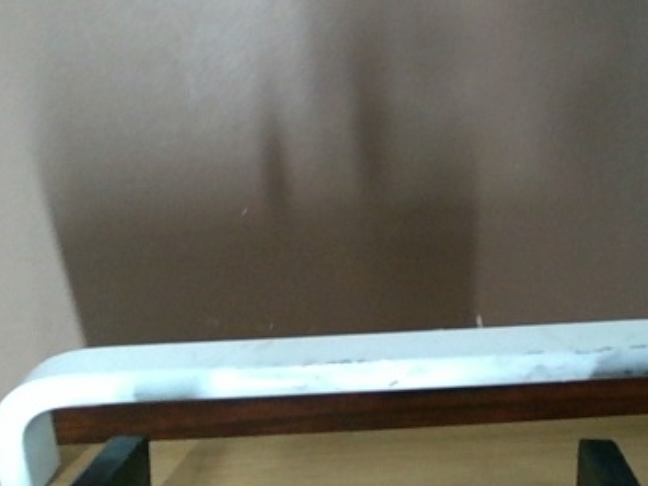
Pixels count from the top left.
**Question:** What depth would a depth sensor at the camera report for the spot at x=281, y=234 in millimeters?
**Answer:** approx. 306 mm

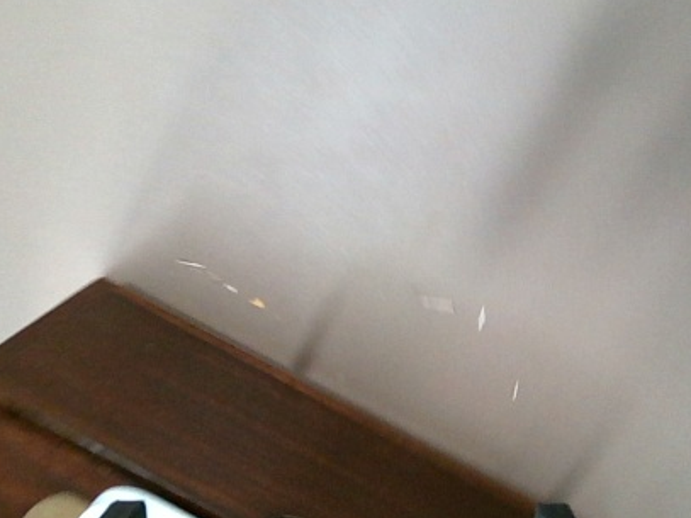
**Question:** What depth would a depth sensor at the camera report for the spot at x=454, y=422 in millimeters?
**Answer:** approx. 374 mm

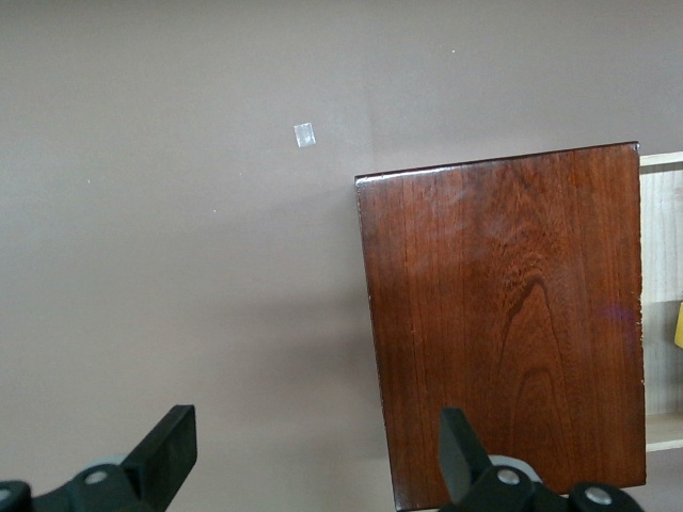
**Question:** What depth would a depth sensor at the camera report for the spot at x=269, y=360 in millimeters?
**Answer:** approx. 614 mm

